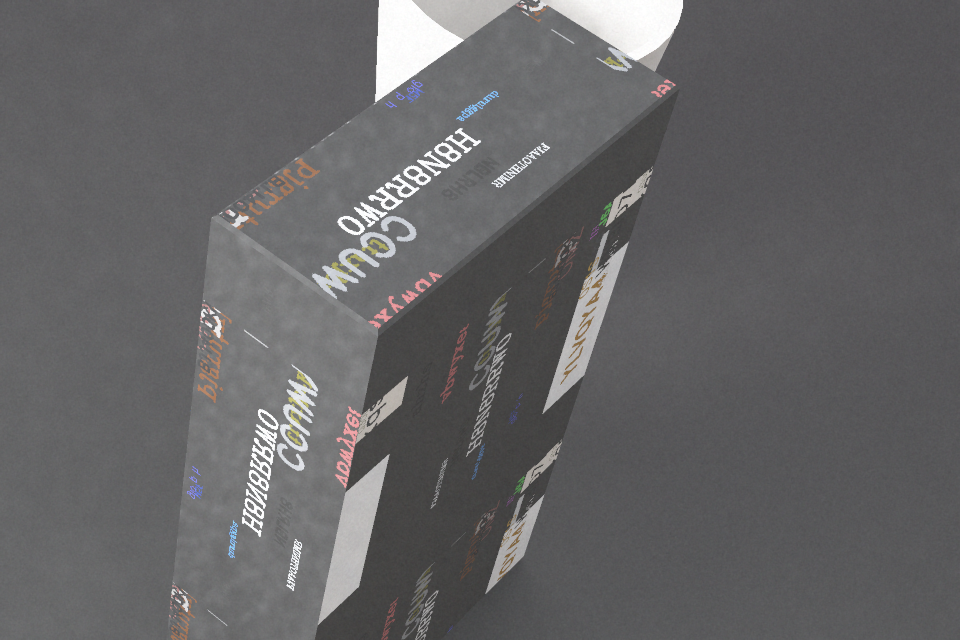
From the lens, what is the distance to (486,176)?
35.7cm

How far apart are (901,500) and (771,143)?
14.6 centimetres

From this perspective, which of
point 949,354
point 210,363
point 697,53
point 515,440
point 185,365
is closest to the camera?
point 210,363

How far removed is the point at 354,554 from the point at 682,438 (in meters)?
0.178

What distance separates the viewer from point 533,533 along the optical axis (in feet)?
1.674

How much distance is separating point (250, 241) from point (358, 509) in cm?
6.3

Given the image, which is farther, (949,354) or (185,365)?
(949,354)

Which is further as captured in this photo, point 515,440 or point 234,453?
point 515,440

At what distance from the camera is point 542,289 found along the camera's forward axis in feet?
1.269

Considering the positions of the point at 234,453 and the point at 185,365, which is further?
the point at 185,365

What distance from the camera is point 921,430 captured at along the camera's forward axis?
0.560 m

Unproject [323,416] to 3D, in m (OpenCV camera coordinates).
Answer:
(-0.028, 0.018, 0.350)

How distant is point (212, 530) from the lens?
398 mm

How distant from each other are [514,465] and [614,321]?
13.1 centimetres

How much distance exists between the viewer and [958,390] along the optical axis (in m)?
0.574

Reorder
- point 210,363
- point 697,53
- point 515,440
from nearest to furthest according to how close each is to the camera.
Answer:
point 210,363 → point 515,440 → point 697,53

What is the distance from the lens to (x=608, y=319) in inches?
22.36

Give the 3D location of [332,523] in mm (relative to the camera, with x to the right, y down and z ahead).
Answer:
(-28, 39, 367)

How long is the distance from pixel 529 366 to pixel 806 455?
16.1 centimetres

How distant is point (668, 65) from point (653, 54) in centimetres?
17.0

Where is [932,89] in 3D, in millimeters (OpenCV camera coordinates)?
(157, -80, 670)

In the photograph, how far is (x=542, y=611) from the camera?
0.494 metres

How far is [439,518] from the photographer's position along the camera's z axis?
420mm
